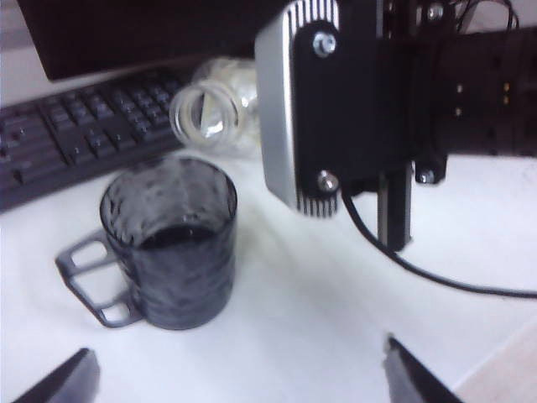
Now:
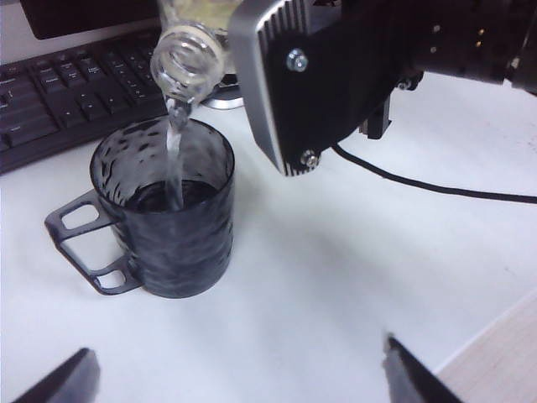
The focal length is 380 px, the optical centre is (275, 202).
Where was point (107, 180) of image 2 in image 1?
[116, 218]
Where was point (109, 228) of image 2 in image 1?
[116, 265]
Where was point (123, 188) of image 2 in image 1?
[130, 225]
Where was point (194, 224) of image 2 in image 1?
[198, 260]
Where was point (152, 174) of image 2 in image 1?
[158, 211]
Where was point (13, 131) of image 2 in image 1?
[24, 168]
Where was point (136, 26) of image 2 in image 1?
[143, 66]
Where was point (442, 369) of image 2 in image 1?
hidden
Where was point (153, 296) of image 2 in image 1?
[156, 329]
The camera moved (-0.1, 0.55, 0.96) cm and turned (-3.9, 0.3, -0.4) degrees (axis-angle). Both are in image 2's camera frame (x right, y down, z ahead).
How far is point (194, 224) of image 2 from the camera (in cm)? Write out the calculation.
In image 1: (198, 260)
Lens distortion: small
With the camera's turn undone = (198, 260) rotated by (3.9, -0.3, 0.4) degrees = (196, 233)
Disparity in y = 233 - 224 = 9 px, too small to triangulate
Depth ~ 20.2 cm
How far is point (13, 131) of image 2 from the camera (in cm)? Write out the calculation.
In image 1: (24, 168)
Lens distortion: small
With the camera's turn undone = (24, 168) rotated by (3.9, -0.3, 0.4) degrees = (19, 140)
Disparity in y = 140 - 131 = 9 px, too small to triangulate
Depth ~ 31.6 cm
